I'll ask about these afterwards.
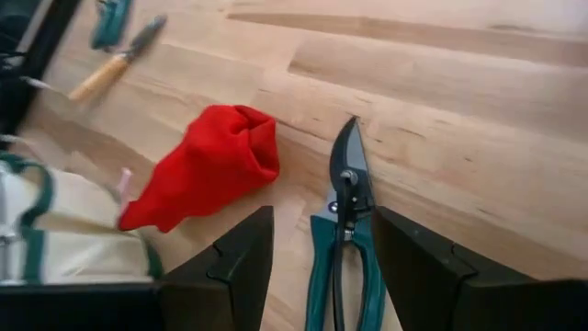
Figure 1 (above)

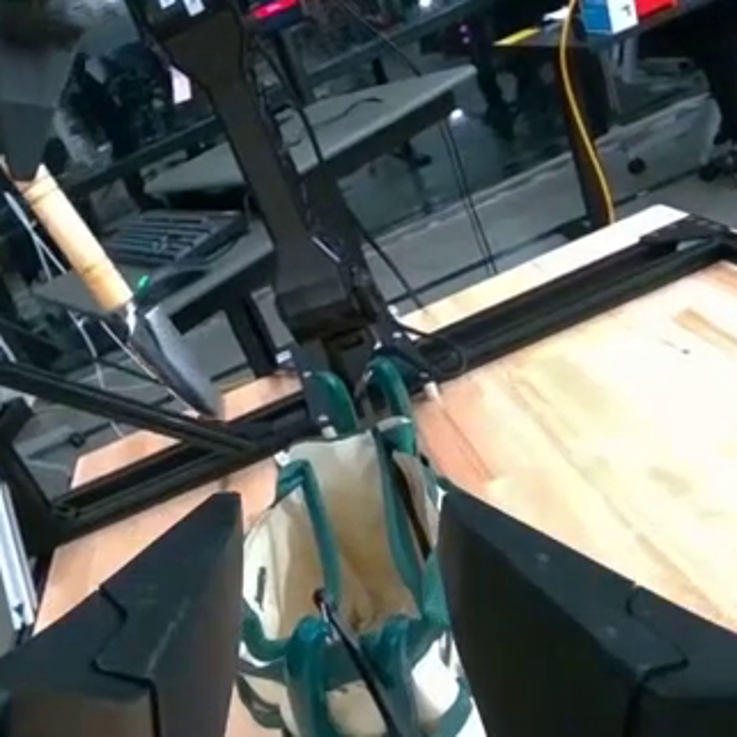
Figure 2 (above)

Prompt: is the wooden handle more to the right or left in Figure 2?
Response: Left

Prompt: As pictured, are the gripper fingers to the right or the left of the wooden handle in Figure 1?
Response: Right

